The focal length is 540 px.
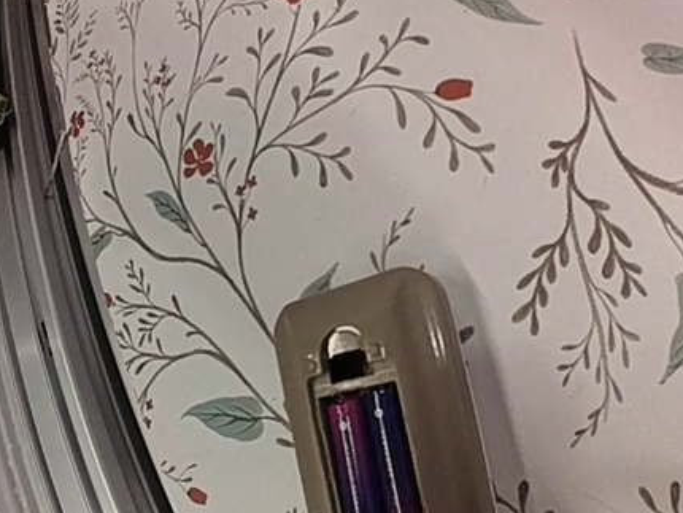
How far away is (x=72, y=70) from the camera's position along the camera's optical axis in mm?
251

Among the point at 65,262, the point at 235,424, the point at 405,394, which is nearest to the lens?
the point at 405,394

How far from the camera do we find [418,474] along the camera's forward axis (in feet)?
0.39

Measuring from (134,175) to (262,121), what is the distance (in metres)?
0.07

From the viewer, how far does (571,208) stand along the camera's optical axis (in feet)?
0.43

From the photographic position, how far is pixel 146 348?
0.19m

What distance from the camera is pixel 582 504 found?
0.385ft

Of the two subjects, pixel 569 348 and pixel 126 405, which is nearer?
pixel 569 348

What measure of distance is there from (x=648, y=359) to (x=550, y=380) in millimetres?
26

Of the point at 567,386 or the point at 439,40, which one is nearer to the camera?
the point at 567,386

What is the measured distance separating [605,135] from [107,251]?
18.7cm

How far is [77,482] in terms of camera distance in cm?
19.8

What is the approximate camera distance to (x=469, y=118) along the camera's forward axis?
0.490 feet

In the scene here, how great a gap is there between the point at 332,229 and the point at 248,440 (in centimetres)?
7.2

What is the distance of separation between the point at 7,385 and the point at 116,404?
7.8cm

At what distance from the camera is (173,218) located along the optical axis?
194mm

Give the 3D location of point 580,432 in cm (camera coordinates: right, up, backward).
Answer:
(6.0, -4.4, -12.1)

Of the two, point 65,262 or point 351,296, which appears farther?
point 65,262

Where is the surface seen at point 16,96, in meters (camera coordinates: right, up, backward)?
(-0.194, 0.097, -0.275)

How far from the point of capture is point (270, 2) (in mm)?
193

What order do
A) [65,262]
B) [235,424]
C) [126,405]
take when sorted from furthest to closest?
[65,262] > [126,405] > [235,424]

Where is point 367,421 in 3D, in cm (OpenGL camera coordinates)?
(0.6, -3.9, -12.6)

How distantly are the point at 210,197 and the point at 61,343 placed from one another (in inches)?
3.99
